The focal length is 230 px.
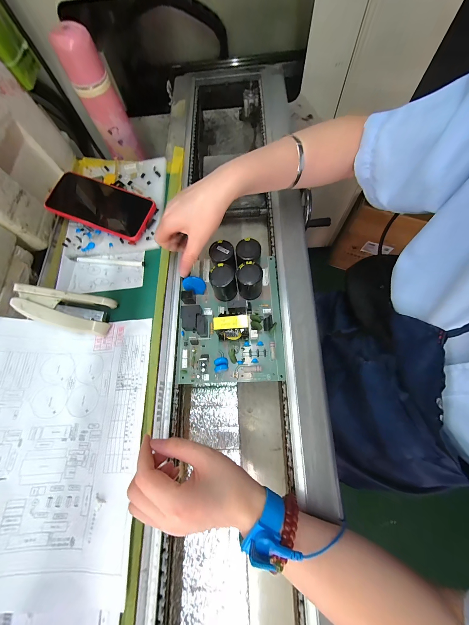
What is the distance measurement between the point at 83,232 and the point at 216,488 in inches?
16.11

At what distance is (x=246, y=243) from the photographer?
12.48 inches

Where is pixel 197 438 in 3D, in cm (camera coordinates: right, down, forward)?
(-5.9, 20.2, 37.4)

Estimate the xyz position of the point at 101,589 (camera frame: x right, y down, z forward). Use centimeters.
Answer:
(-13.0, 27.0, 22.7)

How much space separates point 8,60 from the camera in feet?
1.245

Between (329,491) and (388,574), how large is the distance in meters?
0.071

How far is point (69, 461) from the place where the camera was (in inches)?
10.78

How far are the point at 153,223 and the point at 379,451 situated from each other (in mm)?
512

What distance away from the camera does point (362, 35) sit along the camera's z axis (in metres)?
0.512

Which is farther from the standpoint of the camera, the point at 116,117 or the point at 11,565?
the point at 116,117

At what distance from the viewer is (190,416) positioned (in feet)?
1.271

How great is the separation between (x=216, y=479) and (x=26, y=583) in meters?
0.227

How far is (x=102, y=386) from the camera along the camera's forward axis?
0.304m

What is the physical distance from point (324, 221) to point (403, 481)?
1.601 feet

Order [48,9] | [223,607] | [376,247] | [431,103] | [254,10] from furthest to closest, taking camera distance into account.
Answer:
[376,247], [254,10], [48,9], [223,607], [431,103]

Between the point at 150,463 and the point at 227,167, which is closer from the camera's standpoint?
the point at 150,463

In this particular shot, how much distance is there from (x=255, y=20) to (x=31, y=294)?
103.4 cm

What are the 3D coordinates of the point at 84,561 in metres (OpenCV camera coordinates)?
(-0.152, 0.252, 0.235)

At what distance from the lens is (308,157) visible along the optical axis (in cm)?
27.9

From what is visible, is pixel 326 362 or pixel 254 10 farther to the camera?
pixel 254 10

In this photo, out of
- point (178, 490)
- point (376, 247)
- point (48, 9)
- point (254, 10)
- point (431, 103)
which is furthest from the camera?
point (376, 247)

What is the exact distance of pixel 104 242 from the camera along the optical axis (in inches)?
14.67

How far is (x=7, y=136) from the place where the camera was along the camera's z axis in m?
0.383
